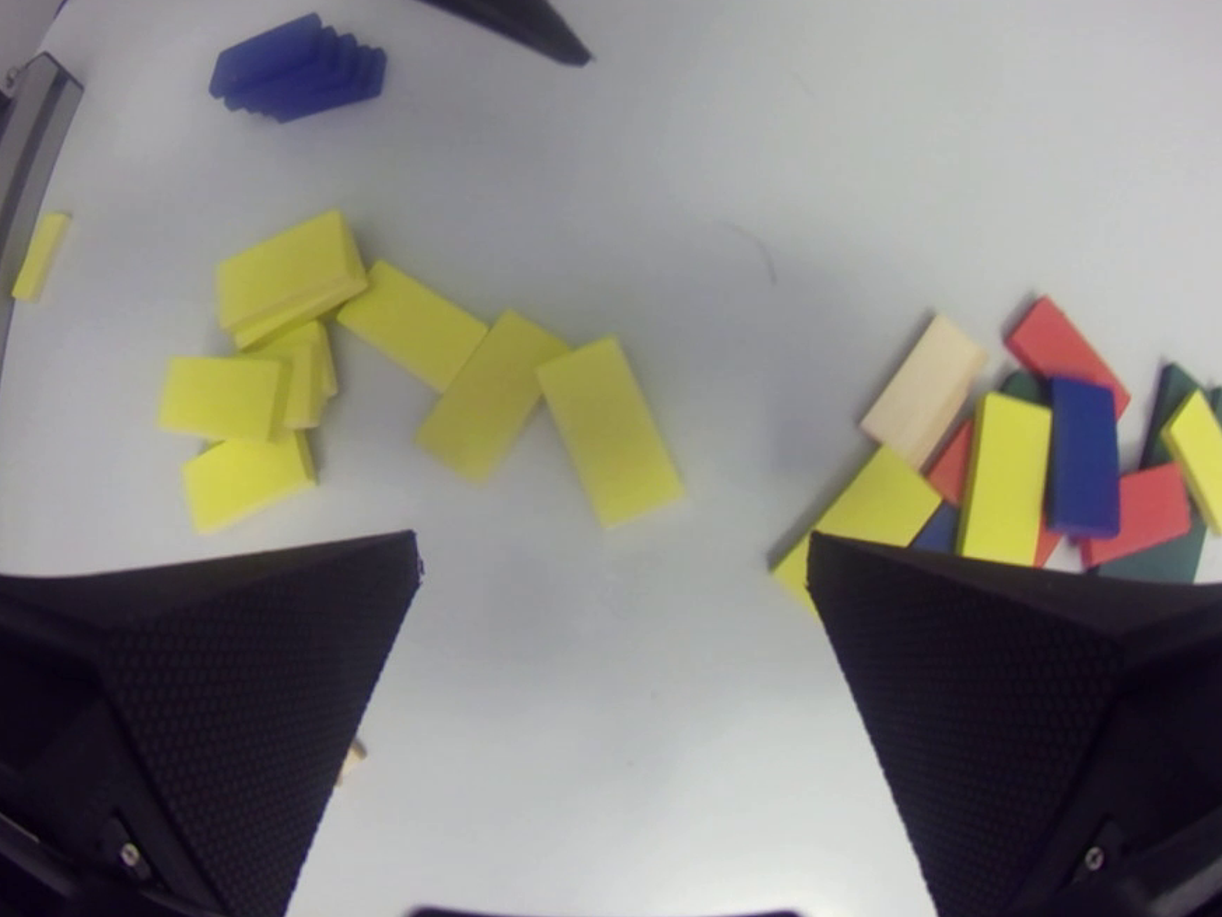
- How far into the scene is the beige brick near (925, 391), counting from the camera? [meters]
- 0.149 m.
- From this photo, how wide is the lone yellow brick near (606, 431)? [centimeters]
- 2.1 cm.
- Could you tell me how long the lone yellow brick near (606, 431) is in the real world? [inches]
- 1.6 in.
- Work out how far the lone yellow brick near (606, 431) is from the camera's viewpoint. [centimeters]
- 15.0 cm.
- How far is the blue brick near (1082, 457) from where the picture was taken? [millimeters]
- 129 mm.
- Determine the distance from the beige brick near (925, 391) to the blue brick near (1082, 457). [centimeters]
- 4.6 cm.
